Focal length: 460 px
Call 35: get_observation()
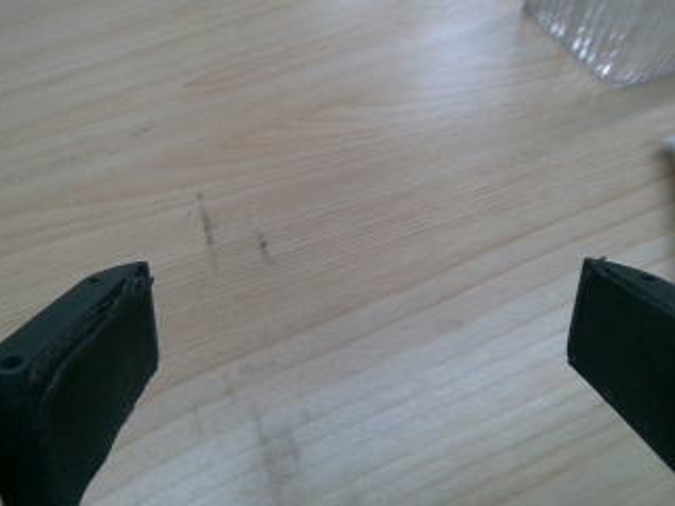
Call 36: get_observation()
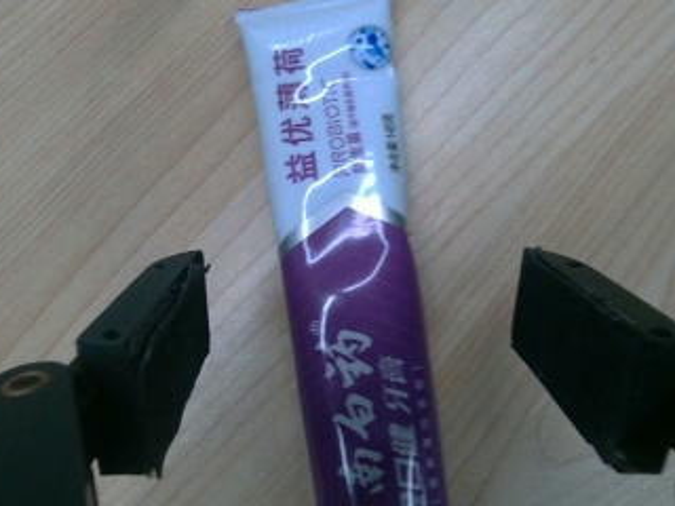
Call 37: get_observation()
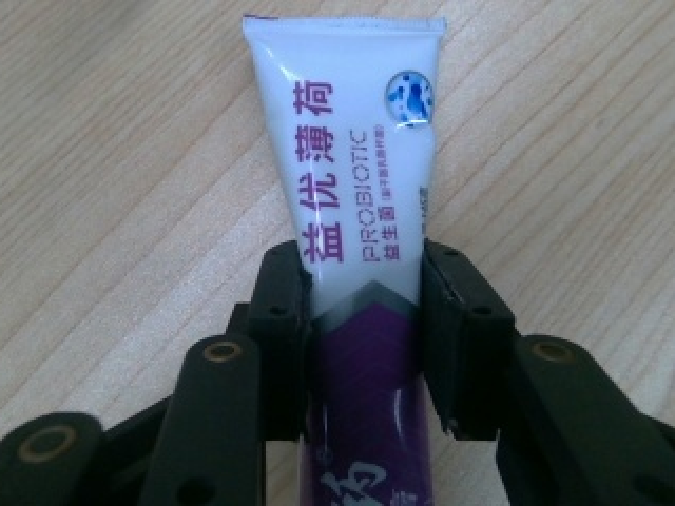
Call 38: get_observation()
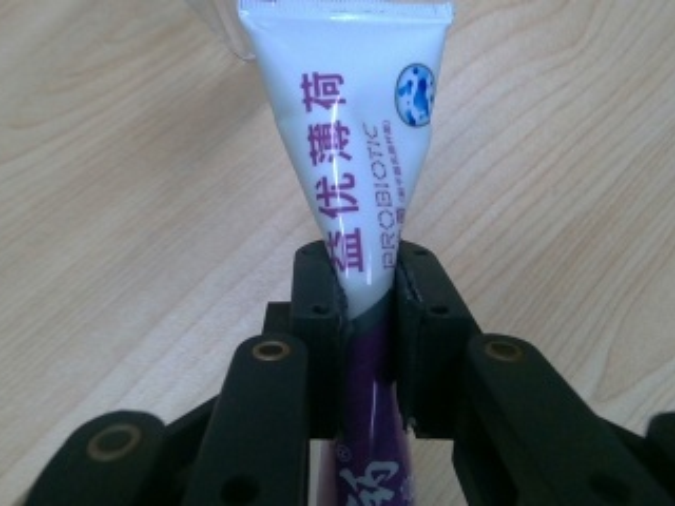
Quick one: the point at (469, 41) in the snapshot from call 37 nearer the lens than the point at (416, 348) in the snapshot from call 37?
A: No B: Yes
A: No
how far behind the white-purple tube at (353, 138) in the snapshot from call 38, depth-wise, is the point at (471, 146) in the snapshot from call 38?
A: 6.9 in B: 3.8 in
B: 3.8 in
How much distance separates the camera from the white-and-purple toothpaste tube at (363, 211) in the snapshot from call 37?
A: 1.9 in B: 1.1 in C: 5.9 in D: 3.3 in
D: 3.3 in
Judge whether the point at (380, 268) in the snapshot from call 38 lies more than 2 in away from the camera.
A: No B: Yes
B: Yes
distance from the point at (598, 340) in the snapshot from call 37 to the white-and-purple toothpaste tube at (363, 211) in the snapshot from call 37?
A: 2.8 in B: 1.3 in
A: 2.8 in
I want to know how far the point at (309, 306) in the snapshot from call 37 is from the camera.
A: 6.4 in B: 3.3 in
B: 3.3 in
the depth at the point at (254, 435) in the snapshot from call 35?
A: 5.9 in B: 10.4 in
A: 5.9 in
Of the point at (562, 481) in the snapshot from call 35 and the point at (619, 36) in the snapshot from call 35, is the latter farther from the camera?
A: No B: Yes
B: Yes
